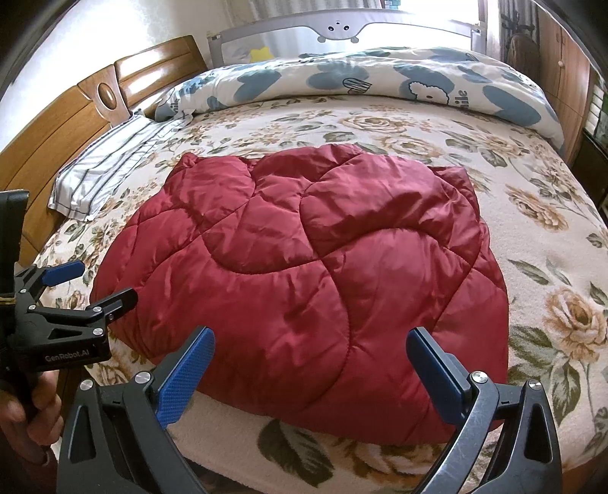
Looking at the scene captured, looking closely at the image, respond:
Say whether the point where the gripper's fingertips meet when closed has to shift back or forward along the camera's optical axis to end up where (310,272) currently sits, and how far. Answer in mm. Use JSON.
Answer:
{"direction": "forward", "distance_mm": 44}

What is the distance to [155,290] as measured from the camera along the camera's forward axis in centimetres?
18.5

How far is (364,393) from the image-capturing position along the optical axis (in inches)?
5.08

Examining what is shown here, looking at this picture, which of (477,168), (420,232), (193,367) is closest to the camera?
(193,367)

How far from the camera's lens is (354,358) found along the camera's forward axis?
0.455ft

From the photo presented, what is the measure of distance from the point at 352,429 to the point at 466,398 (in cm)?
10.6

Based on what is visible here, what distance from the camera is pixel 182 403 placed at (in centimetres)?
7.0

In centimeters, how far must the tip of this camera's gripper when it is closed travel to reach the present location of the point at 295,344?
2.8

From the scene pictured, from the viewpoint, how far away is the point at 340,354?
14.1 centimetres

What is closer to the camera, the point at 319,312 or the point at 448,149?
the point at 319,312

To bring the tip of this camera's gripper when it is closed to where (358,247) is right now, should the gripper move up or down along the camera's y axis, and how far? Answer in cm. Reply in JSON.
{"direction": "up", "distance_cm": 4.7}

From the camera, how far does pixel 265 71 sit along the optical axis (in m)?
0.702

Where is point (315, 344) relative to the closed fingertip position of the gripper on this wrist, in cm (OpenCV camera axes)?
(0.4, 1.8, 1.7)

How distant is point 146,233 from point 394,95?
83.7 centimetres

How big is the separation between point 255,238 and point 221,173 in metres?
0.142

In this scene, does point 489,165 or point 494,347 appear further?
point 489,165

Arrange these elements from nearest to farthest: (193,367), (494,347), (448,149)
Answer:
(193,367), (494,347), (448,149)

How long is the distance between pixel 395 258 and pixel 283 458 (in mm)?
204

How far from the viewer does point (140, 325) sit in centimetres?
17.4

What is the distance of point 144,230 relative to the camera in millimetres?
242

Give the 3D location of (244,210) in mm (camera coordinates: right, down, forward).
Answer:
(-63, -50, 223)

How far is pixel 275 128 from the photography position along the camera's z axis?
57.1cm

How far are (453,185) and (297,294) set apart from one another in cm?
21.4

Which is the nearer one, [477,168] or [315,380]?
[315,380]

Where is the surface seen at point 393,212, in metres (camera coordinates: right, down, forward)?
(0.074, -0.042, 0.193)

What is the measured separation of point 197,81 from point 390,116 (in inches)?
38.65

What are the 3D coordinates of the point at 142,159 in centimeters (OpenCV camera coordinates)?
(-63.5, -39.0, 67.1)
